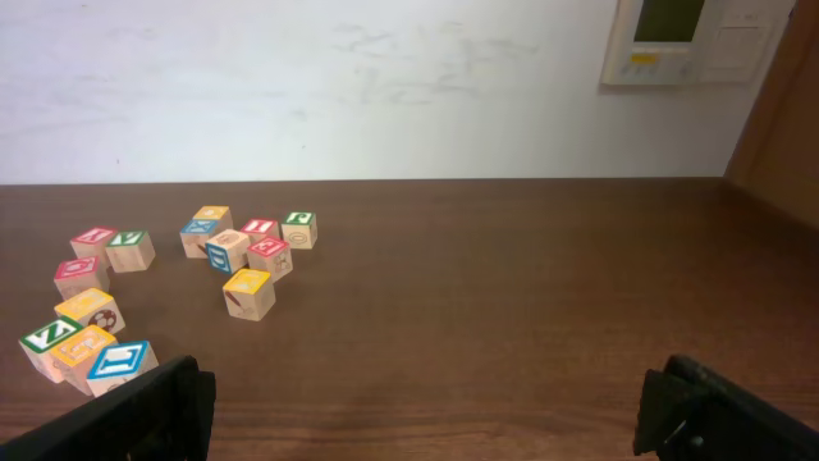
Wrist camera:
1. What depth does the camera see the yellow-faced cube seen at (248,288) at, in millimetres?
349 millimetres.
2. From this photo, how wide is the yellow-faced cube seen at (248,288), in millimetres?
41 millimetres.
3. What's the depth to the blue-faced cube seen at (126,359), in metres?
0.28 metres.
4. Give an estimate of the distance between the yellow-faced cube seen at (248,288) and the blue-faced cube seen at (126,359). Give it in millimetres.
98 millimetres.
